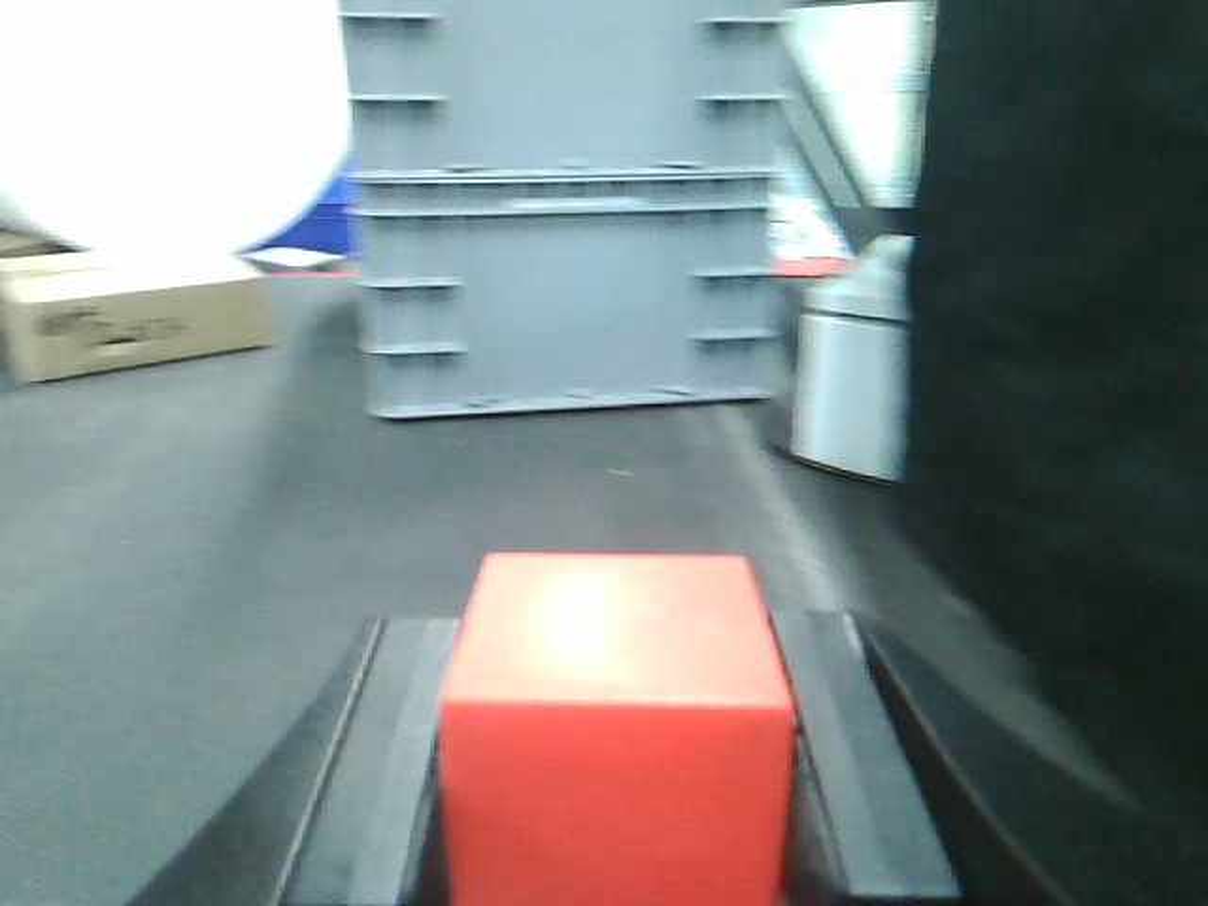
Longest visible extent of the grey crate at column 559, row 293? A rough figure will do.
38 cm

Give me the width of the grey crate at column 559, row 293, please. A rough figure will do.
22 cm

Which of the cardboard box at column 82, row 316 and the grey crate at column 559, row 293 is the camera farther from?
the cardboard box

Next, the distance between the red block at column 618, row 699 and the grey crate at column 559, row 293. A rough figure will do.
80 cm

